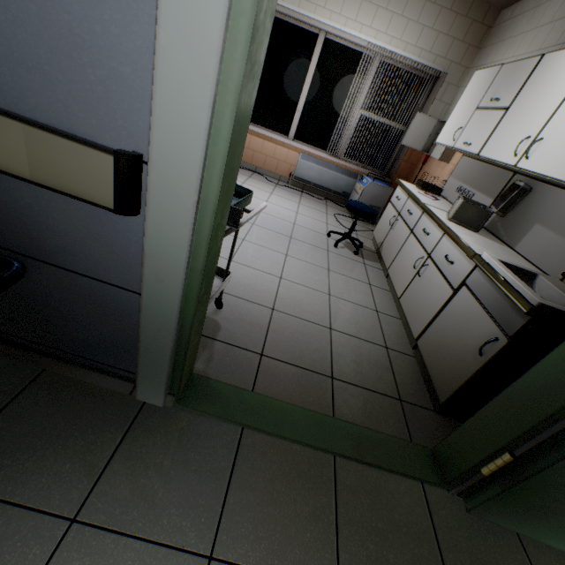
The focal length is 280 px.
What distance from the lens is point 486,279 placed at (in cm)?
183

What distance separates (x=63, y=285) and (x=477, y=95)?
4.07m

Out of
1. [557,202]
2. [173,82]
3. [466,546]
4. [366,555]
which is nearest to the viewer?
[173,82]

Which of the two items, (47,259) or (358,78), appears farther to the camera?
(358,78)

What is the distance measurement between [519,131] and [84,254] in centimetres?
305

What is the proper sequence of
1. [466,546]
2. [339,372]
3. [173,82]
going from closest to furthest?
[173,82] → [466,546] → [339,372]

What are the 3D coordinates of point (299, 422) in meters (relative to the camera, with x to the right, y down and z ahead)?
(0.09, 0.76, 1.53)

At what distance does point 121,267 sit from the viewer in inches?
40.1

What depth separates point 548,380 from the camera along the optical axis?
3.87ft

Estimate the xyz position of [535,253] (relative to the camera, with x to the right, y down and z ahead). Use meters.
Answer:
(1.98, -0.22, 2.21)

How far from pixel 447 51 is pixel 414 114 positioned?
0.88 m

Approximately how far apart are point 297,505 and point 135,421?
82 cm

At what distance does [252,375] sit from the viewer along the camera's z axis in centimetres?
171

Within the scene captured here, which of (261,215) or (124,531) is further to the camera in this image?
(261,215)

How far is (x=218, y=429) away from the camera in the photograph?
139cm

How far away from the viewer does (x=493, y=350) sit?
162 centimetres

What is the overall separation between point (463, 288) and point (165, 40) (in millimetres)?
2177

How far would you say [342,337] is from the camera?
7.47 ft

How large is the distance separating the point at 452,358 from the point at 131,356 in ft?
6.36

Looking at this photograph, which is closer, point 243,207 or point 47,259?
point 47,259

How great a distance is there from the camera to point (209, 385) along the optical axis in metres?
1.54

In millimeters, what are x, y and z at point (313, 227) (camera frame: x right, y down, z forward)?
(456, -803, 4113)

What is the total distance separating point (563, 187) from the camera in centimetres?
217
